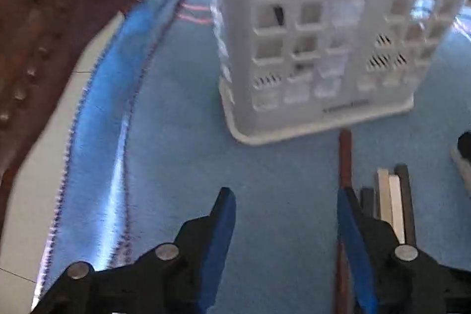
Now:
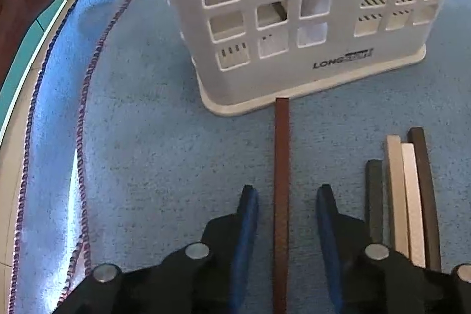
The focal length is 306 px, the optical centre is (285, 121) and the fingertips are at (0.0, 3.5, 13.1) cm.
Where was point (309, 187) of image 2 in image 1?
[315, 207]
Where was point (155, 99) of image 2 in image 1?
[191, 125]
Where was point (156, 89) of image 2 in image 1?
[192, 116]
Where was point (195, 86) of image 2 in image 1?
[224, 118]
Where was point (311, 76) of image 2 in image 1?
[321, 118]
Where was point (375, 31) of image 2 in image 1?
[375, 86]
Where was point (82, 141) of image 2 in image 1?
[126, 154]
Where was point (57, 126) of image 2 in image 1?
[97, 140]
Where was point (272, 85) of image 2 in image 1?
[289, 123]
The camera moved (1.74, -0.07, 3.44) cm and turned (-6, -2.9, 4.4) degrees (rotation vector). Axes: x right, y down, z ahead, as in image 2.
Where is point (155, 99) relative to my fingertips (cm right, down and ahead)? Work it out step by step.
Same point in image 1: (191, 125)
Lens distortion: too large to triangulate
Estimated depth: about 14.4 cm
Right of the camera: about -6.5 cm
Down from the camera: about -1.1 cm
From the fingertips = (right, down, depth) - fingertips = (-6.5, -1.1, 14.4) - (0.0, 3.5, 13.1) = (-6.5, -4.6, 1.3) cm
Between the fingers? no
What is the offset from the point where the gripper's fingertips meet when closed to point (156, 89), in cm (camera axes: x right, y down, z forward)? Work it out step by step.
Same point in image 1: (192, 116)
Lens distortion: too large to triangulate
Estimated depth: about 14.7 cm
Right of the camera: about -6.7 cm
Down from the camera: about -1.7 cm
From the fingertips = (right, down, depth) - fingertips = (-6.7, -1.7, 14.7) - (0.0, 3.5, 13.1) = (-6.7, -5.2, 1.6) cm
Between the fingers? no
